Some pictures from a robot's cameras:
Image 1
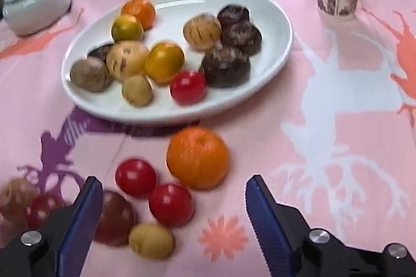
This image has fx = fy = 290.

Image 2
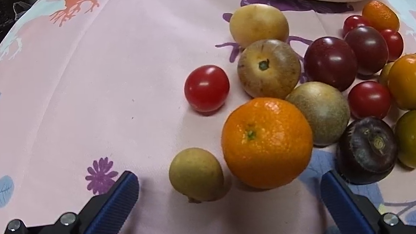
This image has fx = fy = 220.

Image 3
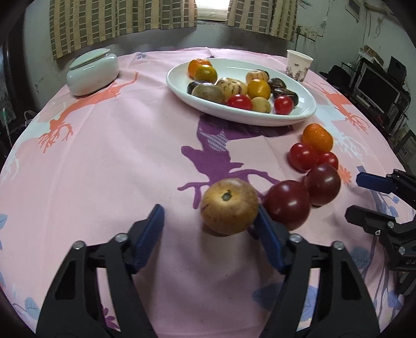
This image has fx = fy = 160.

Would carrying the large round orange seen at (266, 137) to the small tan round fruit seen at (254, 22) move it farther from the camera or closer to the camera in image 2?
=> Farther.
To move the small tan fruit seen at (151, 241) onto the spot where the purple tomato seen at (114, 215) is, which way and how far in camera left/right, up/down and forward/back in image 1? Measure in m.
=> Left: 0.024 metres, up: 0.013 metres, forward: 0.009 metres.
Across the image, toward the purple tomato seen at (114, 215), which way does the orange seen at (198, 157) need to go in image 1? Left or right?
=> Left.
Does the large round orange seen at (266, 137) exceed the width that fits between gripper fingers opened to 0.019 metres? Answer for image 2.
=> Yes.
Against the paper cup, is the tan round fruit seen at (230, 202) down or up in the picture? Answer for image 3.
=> Down.
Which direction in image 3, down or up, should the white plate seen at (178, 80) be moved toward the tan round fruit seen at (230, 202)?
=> Down.
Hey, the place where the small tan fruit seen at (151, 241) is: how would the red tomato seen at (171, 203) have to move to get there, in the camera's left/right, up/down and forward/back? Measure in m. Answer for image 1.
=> Left: 0.012 metres, down: 0.021 metres, back: 0.013 metres.
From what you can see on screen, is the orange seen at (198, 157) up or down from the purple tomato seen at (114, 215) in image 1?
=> Up.
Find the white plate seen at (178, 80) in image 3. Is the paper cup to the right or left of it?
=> Right.
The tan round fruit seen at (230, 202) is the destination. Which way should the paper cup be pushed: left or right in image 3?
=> Left.
